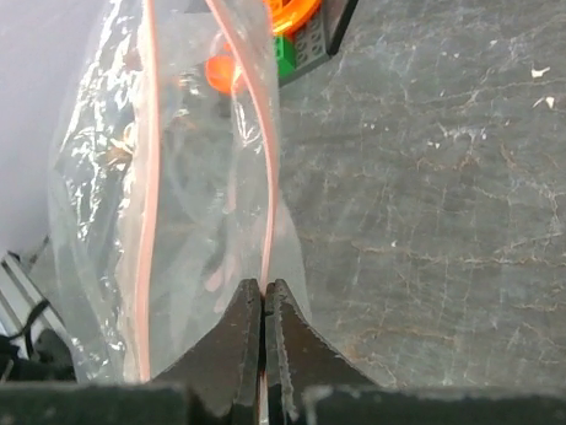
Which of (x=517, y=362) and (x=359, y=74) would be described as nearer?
(x=517, y=362)

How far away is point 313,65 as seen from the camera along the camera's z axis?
480 mm

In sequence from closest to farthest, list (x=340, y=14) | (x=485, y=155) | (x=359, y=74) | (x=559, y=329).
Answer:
(x=559, y=329), (x=485, y=155), (x=359, y=74), (x=340, y=14)

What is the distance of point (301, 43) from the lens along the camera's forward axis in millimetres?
493

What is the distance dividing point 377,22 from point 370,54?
0.033 m

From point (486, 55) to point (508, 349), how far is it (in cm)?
20.4

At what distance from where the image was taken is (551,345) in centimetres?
26.9

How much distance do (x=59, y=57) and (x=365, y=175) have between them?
0.498m

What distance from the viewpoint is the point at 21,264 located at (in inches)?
27.19

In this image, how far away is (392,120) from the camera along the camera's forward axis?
39.9 cm

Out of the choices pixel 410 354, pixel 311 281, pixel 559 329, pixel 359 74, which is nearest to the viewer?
pixel 559 329

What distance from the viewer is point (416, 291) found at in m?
0.327

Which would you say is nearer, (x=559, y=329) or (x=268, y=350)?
(x=268, y=350)

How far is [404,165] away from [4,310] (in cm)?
54.5

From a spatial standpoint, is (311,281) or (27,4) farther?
(27,4)

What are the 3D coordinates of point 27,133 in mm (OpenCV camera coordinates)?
(-338, -105, 696)

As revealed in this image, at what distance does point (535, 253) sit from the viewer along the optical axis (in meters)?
0.294

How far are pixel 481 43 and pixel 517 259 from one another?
0.546 feet

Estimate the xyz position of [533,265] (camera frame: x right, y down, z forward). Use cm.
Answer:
(13.7, 2.9, 29.2)

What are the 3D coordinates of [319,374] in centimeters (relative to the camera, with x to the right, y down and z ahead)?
(0.6, 2.5, 8.2)

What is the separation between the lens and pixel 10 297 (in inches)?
25.90

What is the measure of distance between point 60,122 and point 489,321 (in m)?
0.606

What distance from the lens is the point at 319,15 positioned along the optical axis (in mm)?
495
